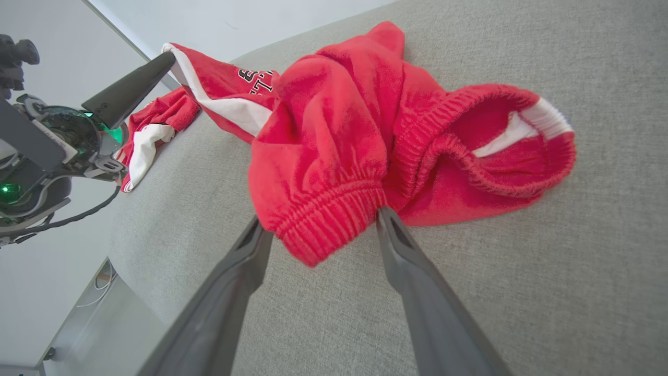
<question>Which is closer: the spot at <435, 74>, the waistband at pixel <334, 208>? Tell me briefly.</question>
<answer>the waistband at pixel <334, 208></answer>
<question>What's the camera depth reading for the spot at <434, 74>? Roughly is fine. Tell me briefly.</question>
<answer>190 millimetres.</answer>
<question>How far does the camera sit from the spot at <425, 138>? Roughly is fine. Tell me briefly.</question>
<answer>Depth: 115 millimetres.</answer>
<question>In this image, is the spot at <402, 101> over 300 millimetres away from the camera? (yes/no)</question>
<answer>No</answer>
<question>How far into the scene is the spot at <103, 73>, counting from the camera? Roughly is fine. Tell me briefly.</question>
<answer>It's roughly 842 millimetres from the lens.</answer>
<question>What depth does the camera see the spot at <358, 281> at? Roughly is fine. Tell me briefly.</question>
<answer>Looks like 146 millimetres.</answer>
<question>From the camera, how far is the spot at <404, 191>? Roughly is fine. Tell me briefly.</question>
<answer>Around 129 millimetres.</answer>
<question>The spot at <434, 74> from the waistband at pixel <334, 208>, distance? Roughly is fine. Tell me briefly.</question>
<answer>That's roughly 156 millimetres.</answer>
